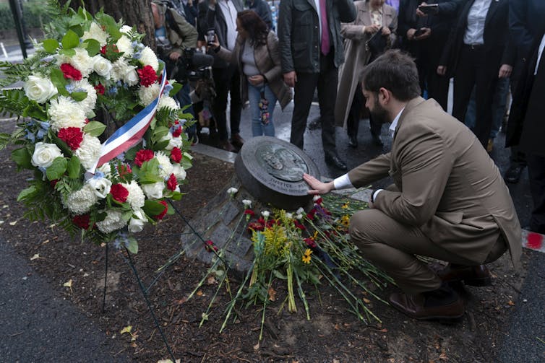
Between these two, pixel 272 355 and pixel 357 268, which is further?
pixel 357 268

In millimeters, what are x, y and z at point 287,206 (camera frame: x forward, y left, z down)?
(3053, -108, 179)

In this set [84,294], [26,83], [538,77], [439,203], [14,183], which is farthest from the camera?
[14,183]

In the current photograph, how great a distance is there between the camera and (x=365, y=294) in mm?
2840

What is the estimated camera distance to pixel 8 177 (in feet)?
15.3

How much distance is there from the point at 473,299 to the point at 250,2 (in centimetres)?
443

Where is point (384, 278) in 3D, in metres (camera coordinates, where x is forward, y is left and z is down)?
(2.94, -0.79, 0.68)

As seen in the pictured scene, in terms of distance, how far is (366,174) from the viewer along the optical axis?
9.53 ft

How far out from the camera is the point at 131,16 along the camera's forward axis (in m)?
3.63

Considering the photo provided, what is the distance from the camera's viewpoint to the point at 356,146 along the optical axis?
18.5 ft

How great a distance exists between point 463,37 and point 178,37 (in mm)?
3219

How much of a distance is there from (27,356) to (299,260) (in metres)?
1.75

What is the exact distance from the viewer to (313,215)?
325cm

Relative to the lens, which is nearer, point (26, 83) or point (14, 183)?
point (26, 83)

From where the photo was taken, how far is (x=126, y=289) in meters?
2.95

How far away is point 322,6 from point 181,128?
2.52 m

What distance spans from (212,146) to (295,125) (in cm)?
139

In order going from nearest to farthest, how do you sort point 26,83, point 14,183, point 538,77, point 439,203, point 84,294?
point 26,83
point 439,203
point 84,294
point 538,77
point 14,183

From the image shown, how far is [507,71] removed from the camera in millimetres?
4316

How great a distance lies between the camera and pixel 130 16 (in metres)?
3.62

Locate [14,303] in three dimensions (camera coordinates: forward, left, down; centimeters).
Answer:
(289, 178, 84)

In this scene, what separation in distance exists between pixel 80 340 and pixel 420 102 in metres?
2.48
